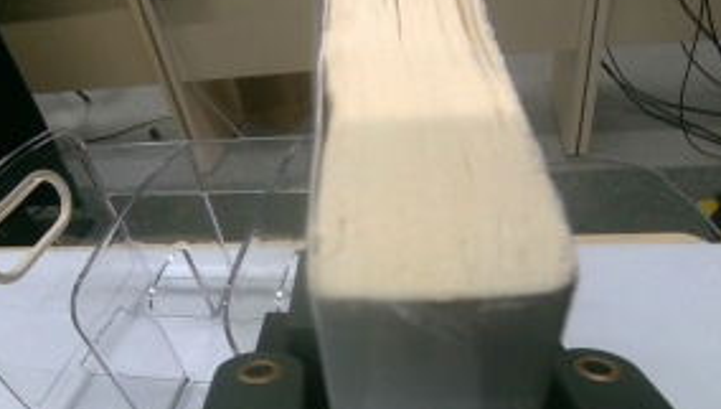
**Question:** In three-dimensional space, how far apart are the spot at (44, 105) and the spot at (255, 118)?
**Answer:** Looks like 1.08 metres.

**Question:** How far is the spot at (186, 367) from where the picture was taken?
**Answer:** Roughly 0.36 metres from the viewpoint.

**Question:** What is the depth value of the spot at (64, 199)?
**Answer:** 0.35 metres from the camera.

